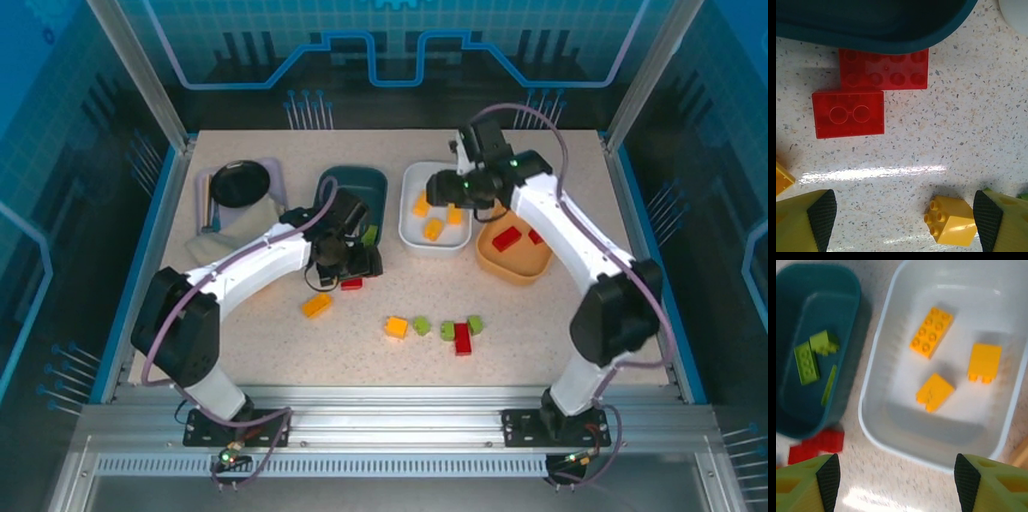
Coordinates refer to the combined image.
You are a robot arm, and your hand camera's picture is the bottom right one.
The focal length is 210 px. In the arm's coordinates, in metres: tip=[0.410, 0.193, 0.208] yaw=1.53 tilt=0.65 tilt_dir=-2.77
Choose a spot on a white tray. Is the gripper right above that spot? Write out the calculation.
White tray: at (1008, 323)
Going straight down, the gripper lands at: (938, 431)
Error right in the picture ≈ 0.092 m
Error up in the picture ≈ 0.137 m
Picture right, in the arm's axes = (cos(yaw), sin(yaw)) = (cos(1.53), sin(1.53)) = (0.041, 0.999)
Picture up, in the arm's axes = (-sin(yaw), cos(yaw)) = (-0.999, 0.041)
Move = error right * picture right + error up * picture up = 0.092 * (0.041, 0.999) + 0.137 * (-0.999, 0.041) = (-0.133, 0.098) m
Target = tip + move = (0.410, 0.193) + (-0.133, 0.098) = (0.277, 0.291) m
Distance to move = sqrt((-0.133)^2 + 0.098^2) = 0.165 m
Lined up (within 0.02 m)? 0.165 >= 0.02, so no
